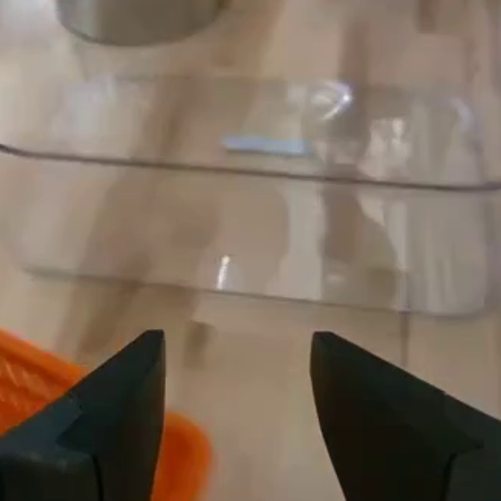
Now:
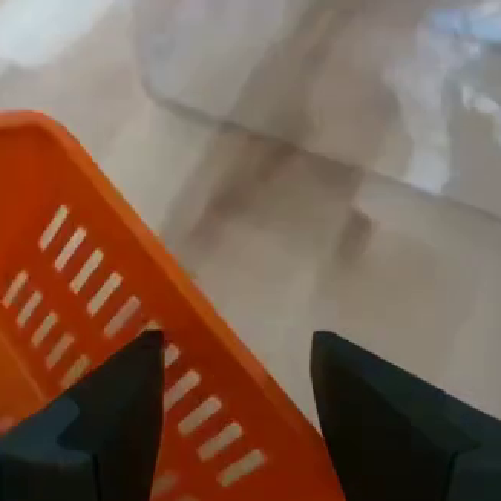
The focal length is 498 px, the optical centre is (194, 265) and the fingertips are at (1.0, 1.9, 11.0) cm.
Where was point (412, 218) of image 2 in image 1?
[240, 317]
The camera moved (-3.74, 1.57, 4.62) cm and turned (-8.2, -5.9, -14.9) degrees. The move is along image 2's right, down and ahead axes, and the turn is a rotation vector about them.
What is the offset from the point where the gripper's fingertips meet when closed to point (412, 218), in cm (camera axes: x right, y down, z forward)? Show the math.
Same point in image 1: (240, 317)
Lens distortion: small
Without the rotation = (240, 317) rotated by (8.2, 5.9, 14.9) degrees = (286, 263)
Shift in x = 286 - 412 = -126 px
Pixels from centre = 286 - 194 = 92 px
Depth = (focal length × move right - pixels from centre × move ahead) / shift = (498 × (-3.74) - 92 × 4.62) / (-126) = (-1862.52 - 425.04) / (-126) = -2287.56 / (-126) = 18.2 cm
Right of the camera = (x - centre x) × depth / focal length = (412 - 194) × 18.2 / 498 = 8.0 cm
Down from the camera = (y - centre y) × depth / focal length = (218 - 265) × 18.2 / 498 = -1.7 cm
Offset = (right, down, depth) - fingertips = (8.0, -1.7, 18.2) - (1.0, 1.9, 11.0) = (7.0, -3.6, 7.2) cm
Would the fingertips close on that exact spot? no
